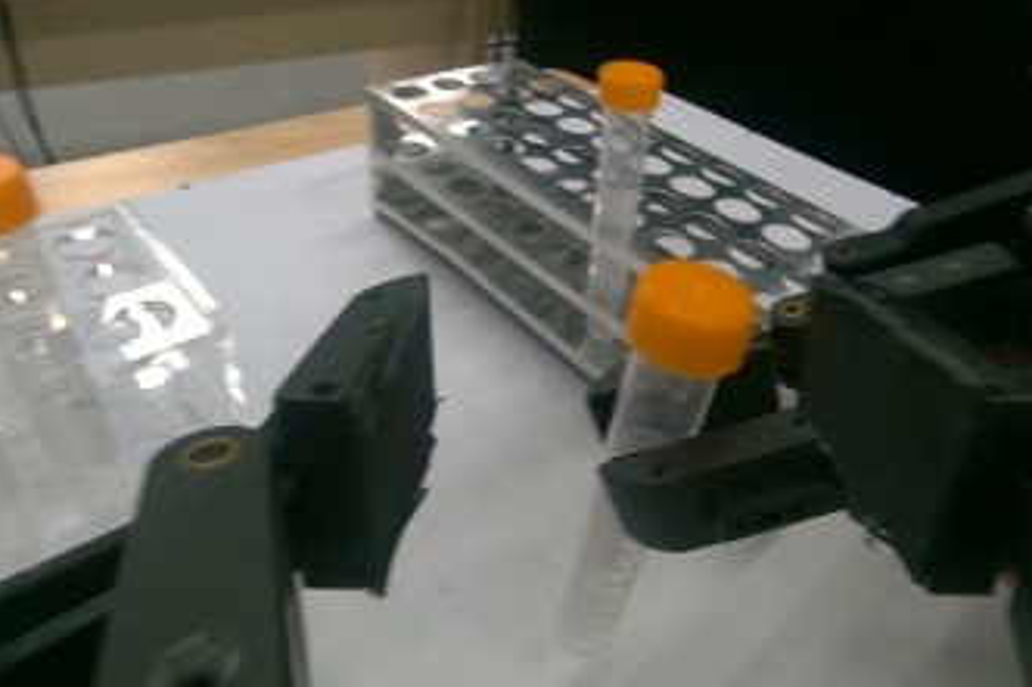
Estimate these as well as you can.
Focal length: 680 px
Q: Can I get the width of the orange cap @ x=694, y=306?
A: 2.0 cm
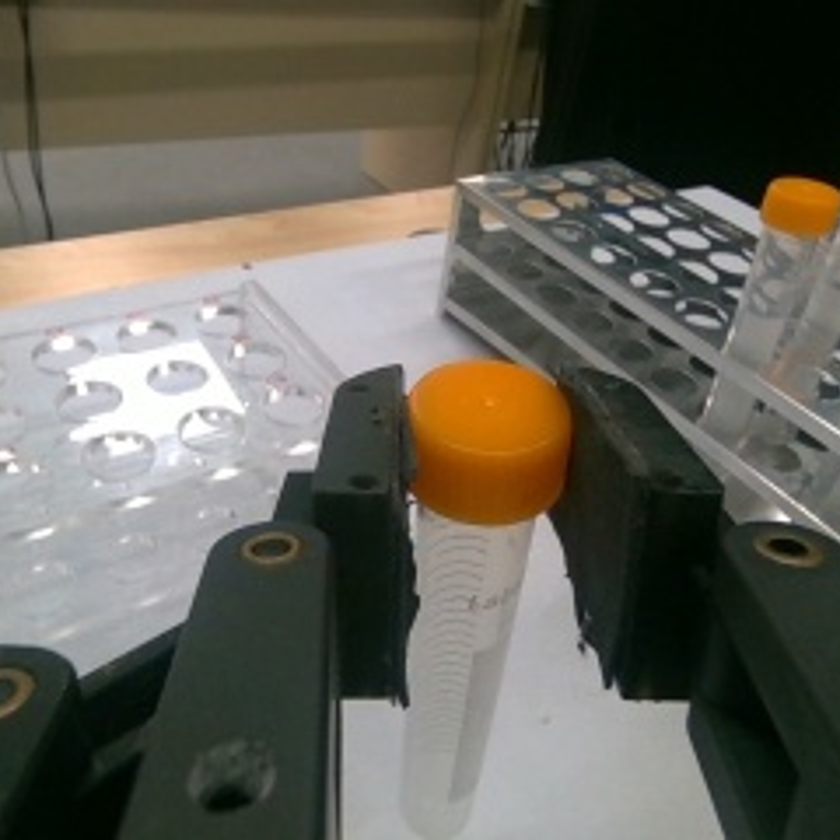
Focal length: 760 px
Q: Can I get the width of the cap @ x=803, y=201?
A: 2.1 cm
